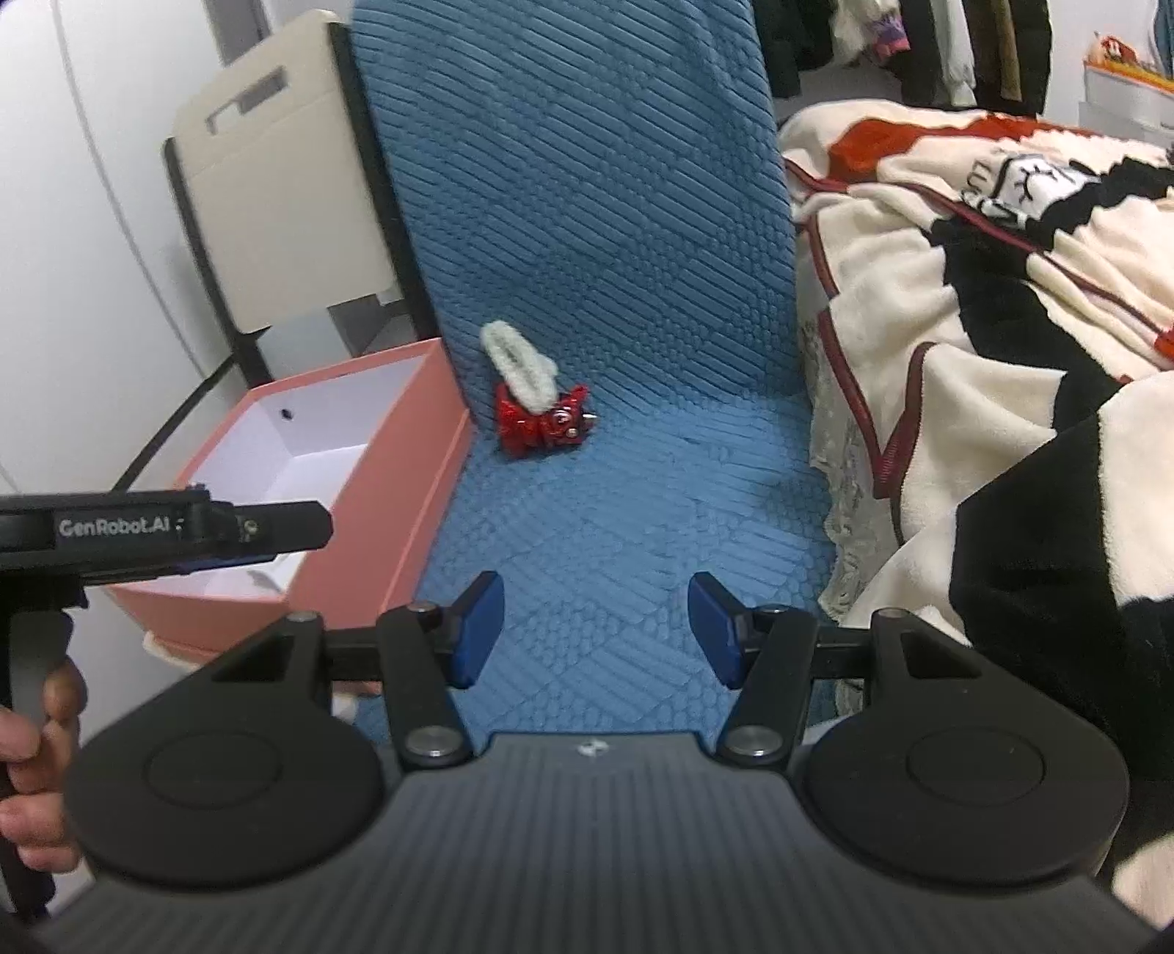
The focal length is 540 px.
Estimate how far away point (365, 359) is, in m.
0.568
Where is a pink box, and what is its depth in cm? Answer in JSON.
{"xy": [368, 452], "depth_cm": 40.2}
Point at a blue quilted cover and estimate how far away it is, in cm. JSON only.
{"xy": [585, 157], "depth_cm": 42.6}
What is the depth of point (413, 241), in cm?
48.4
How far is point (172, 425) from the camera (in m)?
0.623
